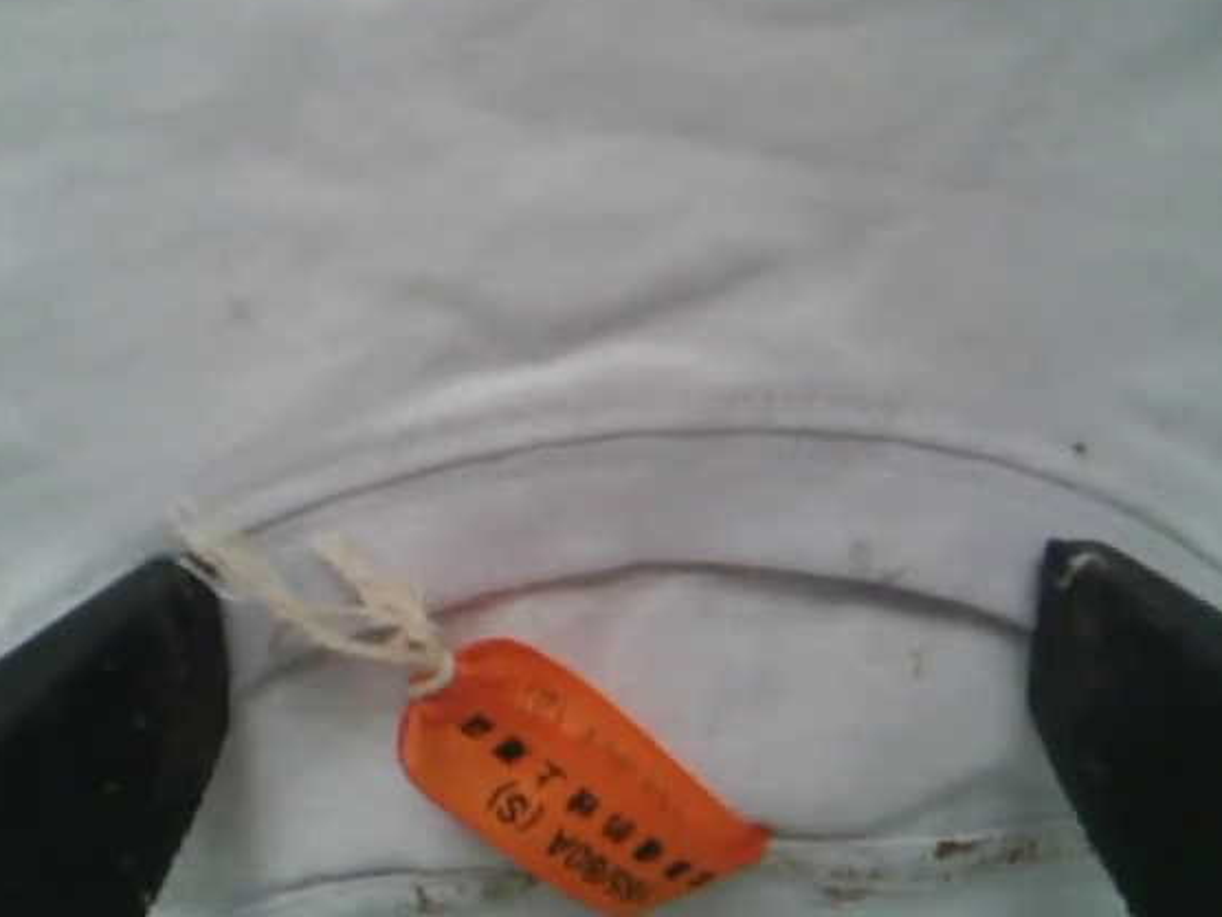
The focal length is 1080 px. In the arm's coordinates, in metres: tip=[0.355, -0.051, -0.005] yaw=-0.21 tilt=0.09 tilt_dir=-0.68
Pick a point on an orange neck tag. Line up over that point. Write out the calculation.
Orange neck tag: at (579, 786)
Where the gripper would land: (624, 587)
Offset right in the image ≈ -0.007 m
Offset up in the image ≈ -0.013 m
Image right, in the arm's axes = (cos(yaw), sin(yaw)) = (cos(-0.21), sin(-0.21)) = (0.978, -0.208)
Image up, in the arm's axes = (-sin(yaw), cos(yaw)) = (0.208, 0.978)
Move = offset right · image right + offset up · image up = -0.007 · (0.978, -0.208) + (-0.013) · (0.208, 0.978) = (-0.010, -0.011) m
Target = tip + move = (0.355, -0.051) + (-0.010, -0.011) = (0.345, -0.062) m
Length of the move = √((-0.010)² + (-0.011)²) = 0.015 m
Lined up to begin with (within 0.02 m)? 0.015 < 0.02, so yes
